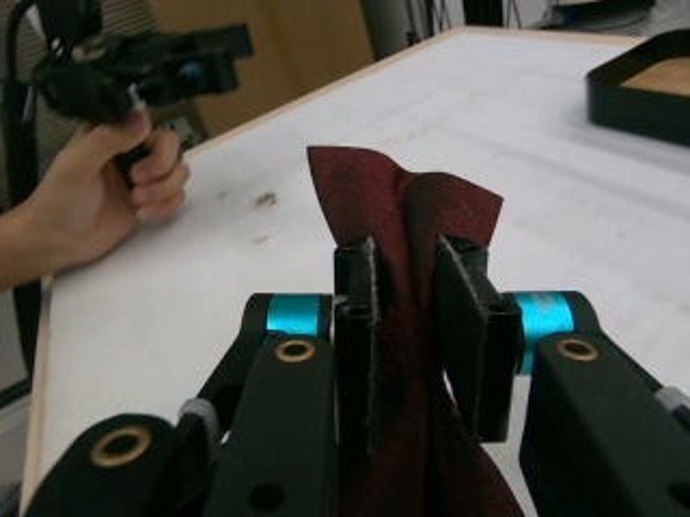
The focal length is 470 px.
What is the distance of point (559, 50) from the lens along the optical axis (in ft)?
1.444

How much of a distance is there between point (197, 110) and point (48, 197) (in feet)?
6.013

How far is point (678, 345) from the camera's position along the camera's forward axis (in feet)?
0.563

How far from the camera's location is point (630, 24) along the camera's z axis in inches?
86.32

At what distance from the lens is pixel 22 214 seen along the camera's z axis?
317 mm

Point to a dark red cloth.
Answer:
[402, 203]

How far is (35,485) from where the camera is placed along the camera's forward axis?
21.2cm

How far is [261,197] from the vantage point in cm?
37.4

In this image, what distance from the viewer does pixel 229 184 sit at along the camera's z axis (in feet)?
1.355

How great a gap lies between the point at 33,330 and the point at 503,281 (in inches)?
14.50

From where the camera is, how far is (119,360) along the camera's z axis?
0.263 metres

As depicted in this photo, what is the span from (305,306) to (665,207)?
0.226 meters

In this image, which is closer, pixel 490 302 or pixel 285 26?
pixel 490 302

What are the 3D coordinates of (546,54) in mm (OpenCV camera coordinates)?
(193, -195, 440)

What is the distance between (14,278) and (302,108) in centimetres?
31.7

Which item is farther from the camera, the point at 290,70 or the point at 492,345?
the point at 290,70

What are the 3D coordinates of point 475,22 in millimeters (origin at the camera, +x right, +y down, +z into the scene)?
(369, -668, 1307)

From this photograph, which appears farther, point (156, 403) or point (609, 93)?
point (609, 93)
